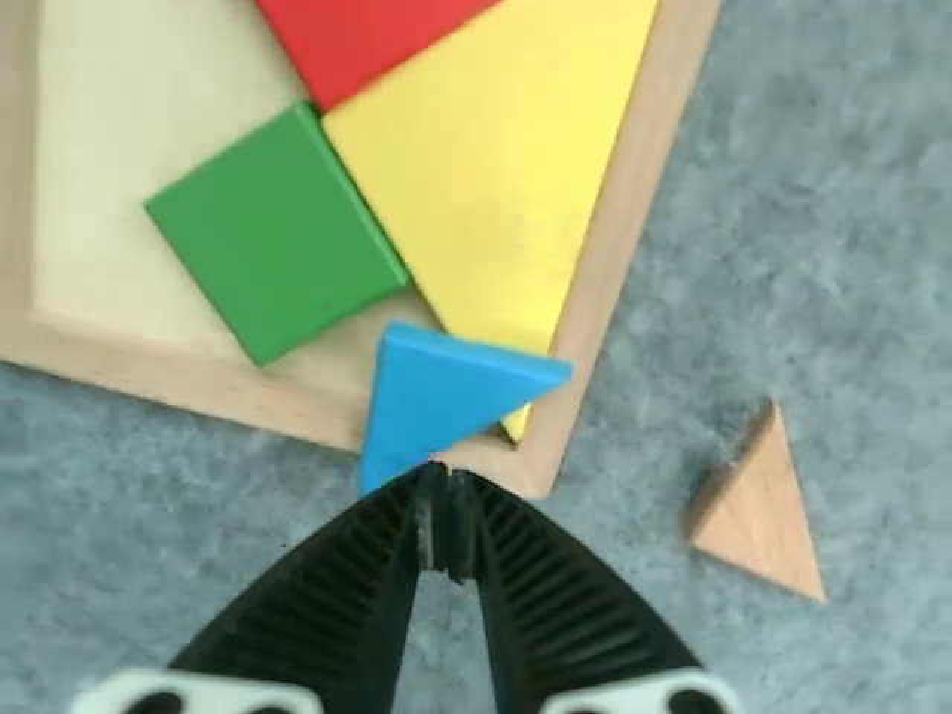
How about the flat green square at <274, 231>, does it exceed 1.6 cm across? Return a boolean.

True

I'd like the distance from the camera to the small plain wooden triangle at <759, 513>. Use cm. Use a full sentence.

The small plain wooden triangle at <759, 513> appears at a camera distance of 13.7 cm.

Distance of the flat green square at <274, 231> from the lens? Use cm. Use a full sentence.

The flat green square at <274, 231> appears at a camera distance of 11.9 cm.

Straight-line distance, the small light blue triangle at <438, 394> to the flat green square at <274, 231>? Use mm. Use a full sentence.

Going straight from the small light blue triangle at <438, 394> to the flat green square at <274, 231> covers 41 mm.

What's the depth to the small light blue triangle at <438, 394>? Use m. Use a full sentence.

The distance from the camera to the small light blue triangle at <438, 394> is 0.124 m.

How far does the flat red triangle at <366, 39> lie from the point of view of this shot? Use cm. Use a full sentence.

The range from the camera to the flat red triangle at <366, 39> is 10.9 cm.

